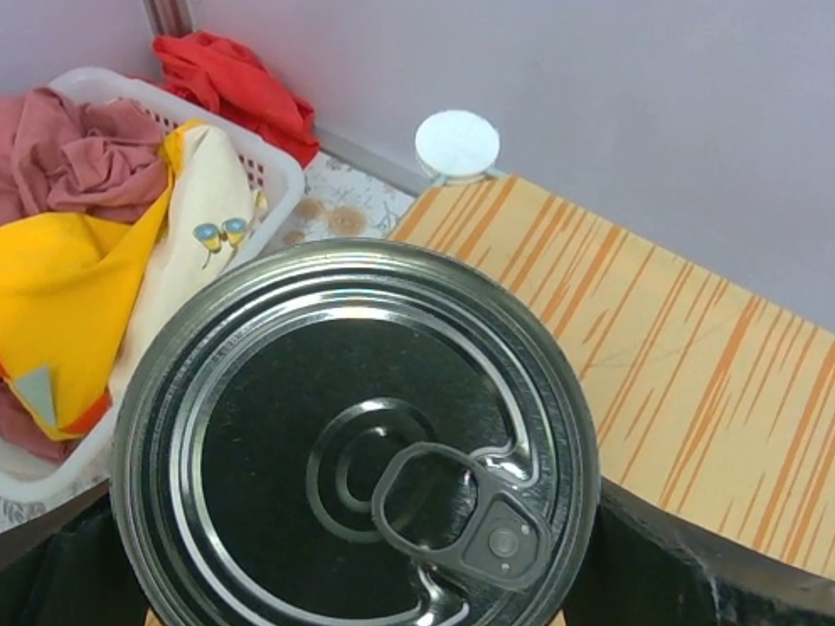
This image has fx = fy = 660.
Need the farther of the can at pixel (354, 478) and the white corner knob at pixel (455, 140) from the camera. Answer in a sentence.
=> The white corner knob is the farther one.
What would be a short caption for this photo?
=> Gripper camera view near a laundry basket
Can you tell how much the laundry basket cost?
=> No, the photo doesn't show what the basket cost.
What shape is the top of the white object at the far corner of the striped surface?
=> Round
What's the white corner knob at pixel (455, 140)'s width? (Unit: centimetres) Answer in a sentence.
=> I'd put it at 3.5 centimetres.
